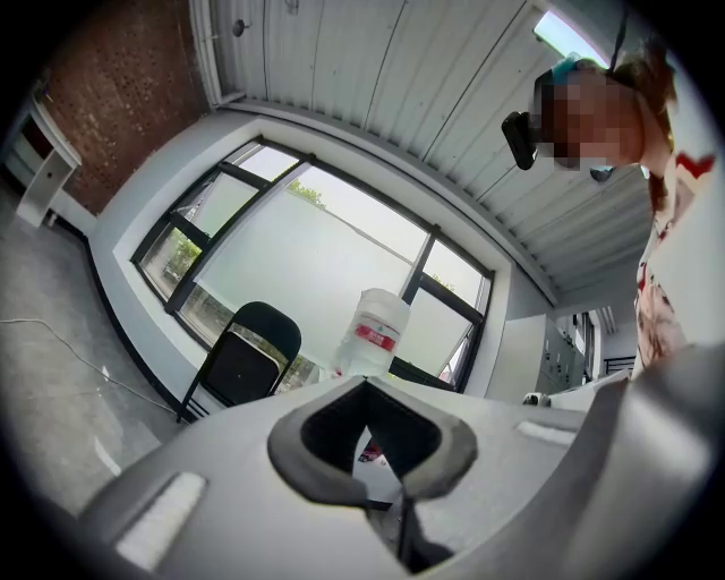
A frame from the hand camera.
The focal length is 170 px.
Prompt: Which is closer to the camera if you compare pixel (448, 375) and the folding chair near (245, 363)? Use a full sentence.
Response: From the camera's viewpoint, the closer of pixel (448, 375) and the folding chair near (245, 363) is the folding chair near (245, 363).

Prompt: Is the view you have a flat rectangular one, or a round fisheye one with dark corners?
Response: Round fisheye with dark corners

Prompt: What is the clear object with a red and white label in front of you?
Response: A plastic bottle

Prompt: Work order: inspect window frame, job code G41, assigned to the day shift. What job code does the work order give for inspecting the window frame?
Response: The job code is G41.

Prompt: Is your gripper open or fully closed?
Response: It looks open

